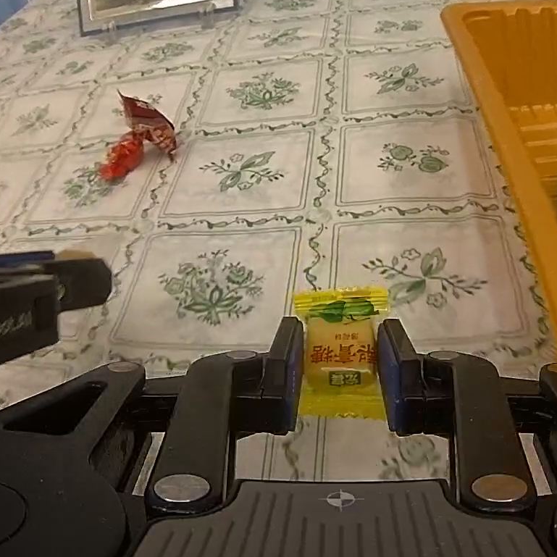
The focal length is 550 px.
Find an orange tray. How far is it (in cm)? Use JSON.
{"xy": [487, 78], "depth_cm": 23.9}
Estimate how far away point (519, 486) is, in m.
0.056
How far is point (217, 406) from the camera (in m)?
0.076
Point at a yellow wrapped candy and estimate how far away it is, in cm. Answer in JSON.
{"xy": [342, 350], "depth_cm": 13.5}
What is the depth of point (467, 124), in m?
0.320
